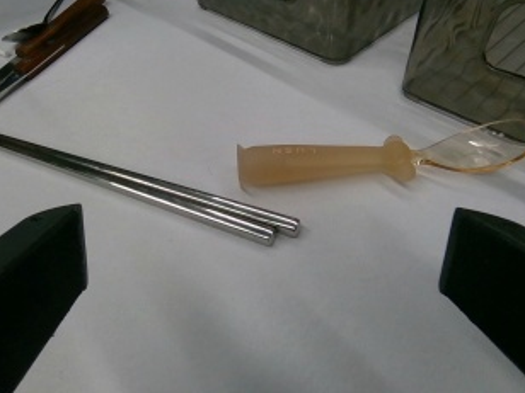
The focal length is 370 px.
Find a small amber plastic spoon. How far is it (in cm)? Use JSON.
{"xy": [486, 147], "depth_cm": 17.3}
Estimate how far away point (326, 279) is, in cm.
14.5
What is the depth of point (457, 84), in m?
0.178
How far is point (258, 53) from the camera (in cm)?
25.1
